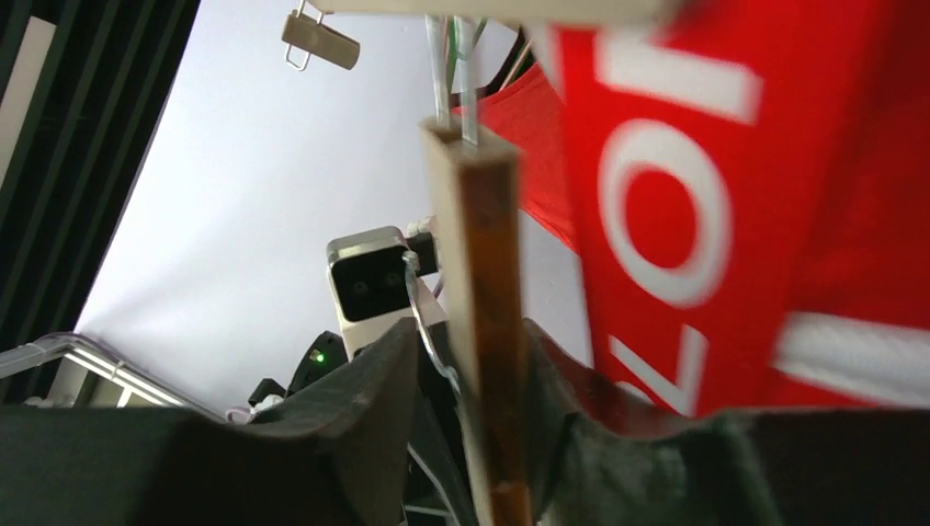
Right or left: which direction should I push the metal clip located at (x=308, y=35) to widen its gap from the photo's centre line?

left

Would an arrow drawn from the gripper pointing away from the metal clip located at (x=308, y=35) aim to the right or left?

right

